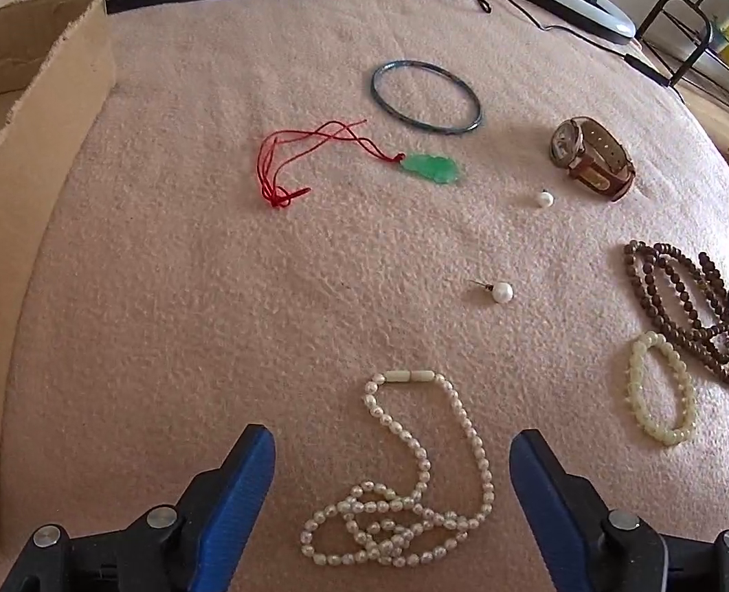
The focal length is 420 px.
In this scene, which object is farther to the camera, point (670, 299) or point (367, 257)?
point (670, 299)

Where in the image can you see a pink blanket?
(194, 248)

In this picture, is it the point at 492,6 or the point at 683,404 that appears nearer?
the point at 683,404

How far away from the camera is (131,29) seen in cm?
22.3

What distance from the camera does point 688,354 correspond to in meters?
0.193

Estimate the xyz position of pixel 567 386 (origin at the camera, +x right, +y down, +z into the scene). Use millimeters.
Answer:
(87, 38, 165)

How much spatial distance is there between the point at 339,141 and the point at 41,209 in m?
0.143

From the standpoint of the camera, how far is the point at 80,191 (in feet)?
0.522

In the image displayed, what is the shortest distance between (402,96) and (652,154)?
222mm

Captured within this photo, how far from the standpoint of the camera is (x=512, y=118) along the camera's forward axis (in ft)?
0.800

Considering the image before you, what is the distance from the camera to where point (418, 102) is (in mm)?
229

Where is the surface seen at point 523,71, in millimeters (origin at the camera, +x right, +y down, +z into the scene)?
(121, -180, 284)

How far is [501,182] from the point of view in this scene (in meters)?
0.213

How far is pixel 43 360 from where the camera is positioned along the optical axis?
0.410 ft

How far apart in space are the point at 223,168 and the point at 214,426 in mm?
112

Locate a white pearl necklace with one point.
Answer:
[411,496]

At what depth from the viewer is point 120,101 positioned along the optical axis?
18.8cm

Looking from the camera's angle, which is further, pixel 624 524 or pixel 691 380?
pixel 691 380

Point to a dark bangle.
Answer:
[427,96]

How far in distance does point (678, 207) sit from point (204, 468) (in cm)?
34.6
